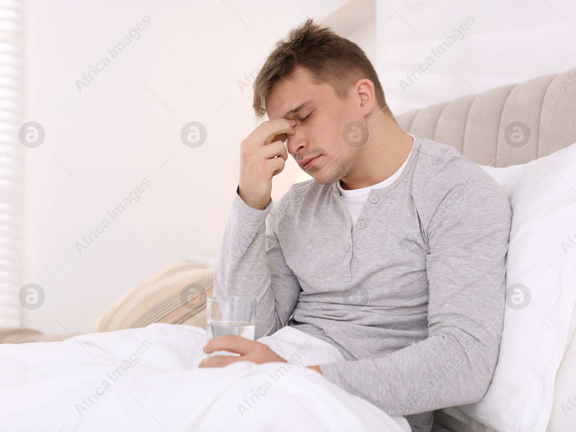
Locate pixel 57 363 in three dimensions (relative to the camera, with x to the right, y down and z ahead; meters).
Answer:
(-0.39, 0.25, 0.82)

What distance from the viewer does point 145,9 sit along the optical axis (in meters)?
2.90

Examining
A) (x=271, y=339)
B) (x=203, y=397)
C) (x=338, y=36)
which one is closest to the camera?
(x=203, y=397)

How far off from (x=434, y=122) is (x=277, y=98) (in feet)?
2.77

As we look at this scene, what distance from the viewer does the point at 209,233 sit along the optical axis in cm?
300

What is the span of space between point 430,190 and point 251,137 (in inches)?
15.8

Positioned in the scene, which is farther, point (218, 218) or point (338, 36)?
point (218, 218)

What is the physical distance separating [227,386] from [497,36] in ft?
4.96

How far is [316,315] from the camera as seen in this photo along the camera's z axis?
109cm

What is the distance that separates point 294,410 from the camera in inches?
23.5

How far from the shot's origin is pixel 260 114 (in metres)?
1.25

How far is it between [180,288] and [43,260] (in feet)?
5.17

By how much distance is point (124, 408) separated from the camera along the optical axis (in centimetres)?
62

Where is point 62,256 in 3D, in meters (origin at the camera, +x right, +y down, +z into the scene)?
(-1.30, 0.23, 2.78)

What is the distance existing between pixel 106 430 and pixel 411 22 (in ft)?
6.86

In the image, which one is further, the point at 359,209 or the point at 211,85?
the point at 211,85

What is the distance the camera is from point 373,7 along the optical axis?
2.54m

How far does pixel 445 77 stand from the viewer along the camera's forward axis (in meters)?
1.96

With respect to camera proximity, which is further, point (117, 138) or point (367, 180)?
point (117, 138)

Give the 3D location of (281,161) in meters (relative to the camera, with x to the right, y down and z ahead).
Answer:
(-0.02, -0.12, 1.08)

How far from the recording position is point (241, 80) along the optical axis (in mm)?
3036

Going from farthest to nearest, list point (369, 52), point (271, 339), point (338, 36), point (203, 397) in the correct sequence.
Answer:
point (369, 52) > point (338, 36) > point (271, 339) > point (203, 397)

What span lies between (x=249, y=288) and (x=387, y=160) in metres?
0.43
